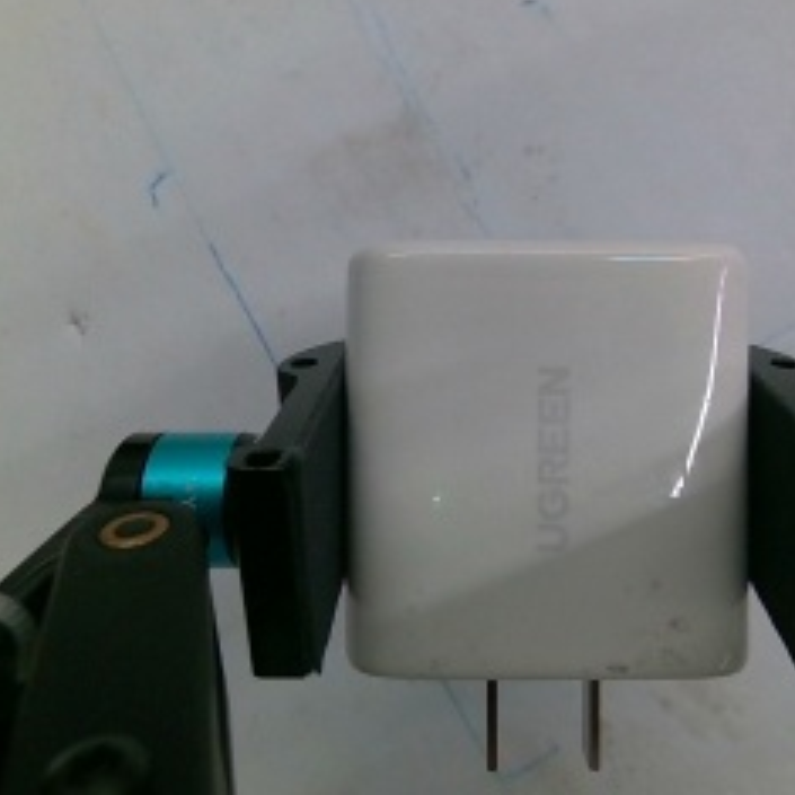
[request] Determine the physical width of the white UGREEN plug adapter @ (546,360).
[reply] 5.0 centimetres wide.
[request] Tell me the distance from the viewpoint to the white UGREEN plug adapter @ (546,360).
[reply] The depth is 9.1 centimetres.
